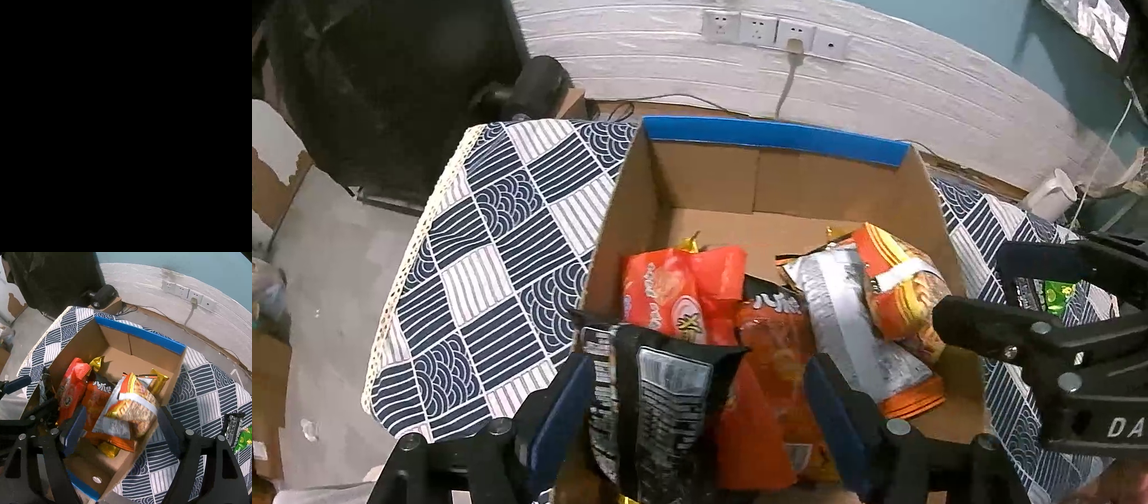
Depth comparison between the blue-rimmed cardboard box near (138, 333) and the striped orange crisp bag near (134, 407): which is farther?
The blue-rimmed cardboard box

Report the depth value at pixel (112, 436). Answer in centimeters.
17.7 centimetres

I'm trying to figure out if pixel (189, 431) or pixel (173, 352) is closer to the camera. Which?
Pixel (189, 431)

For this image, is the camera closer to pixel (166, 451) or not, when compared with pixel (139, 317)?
Yes

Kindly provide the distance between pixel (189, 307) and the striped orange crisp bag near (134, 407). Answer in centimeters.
75.7 centimetres

